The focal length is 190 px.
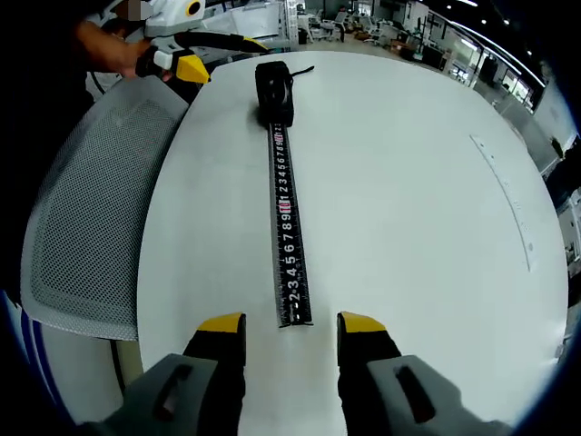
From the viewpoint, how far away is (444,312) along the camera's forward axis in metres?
0.131

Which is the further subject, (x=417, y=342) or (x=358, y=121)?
(x=358, y=121)

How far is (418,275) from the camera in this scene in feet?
0.491

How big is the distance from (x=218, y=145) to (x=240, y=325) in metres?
0.228

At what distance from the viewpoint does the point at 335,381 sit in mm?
118

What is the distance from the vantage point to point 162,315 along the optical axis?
145 mm

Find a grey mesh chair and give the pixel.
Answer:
[91,227]

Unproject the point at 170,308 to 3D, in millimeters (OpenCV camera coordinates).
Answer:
(-123, 83, 148)

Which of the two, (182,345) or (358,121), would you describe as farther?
(358,121)

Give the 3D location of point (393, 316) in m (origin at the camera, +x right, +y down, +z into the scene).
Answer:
(0.086, 0.080, 0.137)

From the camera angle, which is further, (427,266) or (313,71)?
(313,71)

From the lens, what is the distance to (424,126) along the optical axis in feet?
0.782

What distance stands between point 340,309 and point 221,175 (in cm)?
18.9

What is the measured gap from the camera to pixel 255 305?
5.88 inches

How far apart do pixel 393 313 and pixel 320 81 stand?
39.8 cm

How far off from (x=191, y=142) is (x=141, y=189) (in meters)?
0.107

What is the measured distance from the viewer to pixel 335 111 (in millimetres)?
250

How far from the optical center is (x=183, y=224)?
18.5cm
